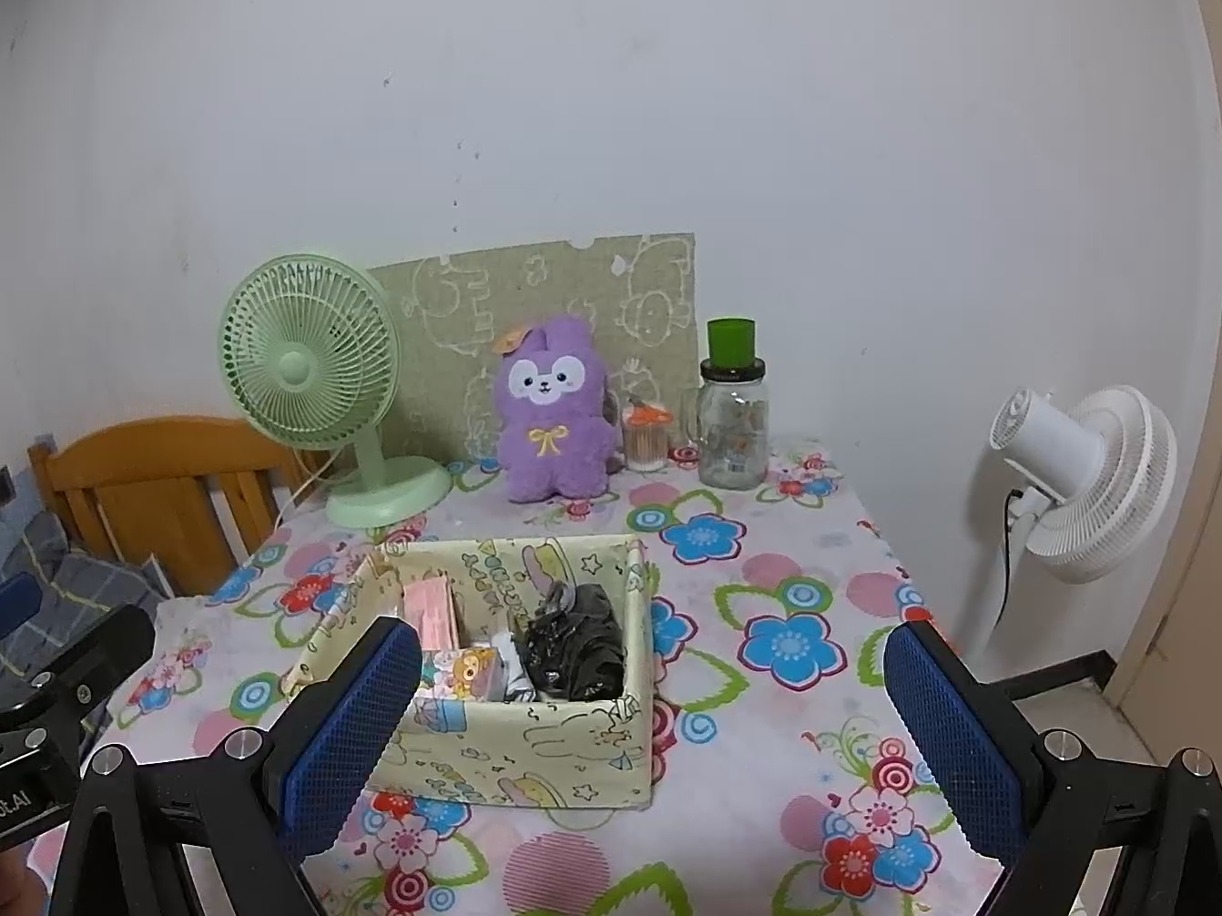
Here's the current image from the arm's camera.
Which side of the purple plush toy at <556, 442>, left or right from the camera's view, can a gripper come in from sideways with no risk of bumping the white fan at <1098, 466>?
Left
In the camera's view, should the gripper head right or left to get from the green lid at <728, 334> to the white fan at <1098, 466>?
Right
